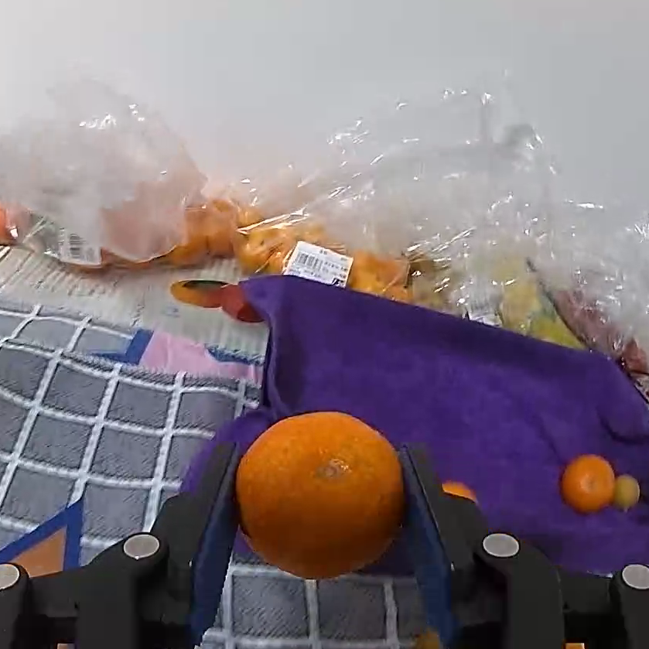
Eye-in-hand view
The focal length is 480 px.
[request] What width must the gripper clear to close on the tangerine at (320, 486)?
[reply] About 3.6 centimeters.
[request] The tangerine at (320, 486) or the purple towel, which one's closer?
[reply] The tangerine.
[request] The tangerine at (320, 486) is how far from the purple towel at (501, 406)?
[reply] About 31.2 centimeters.
